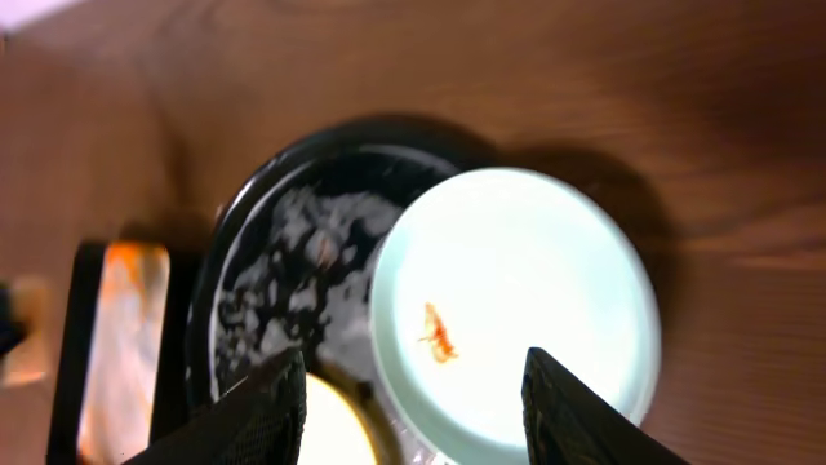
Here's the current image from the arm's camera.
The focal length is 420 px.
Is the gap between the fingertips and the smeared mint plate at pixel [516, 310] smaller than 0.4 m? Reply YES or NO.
YES
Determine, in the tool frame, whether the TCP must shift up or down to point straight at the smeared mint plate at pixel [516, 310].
down
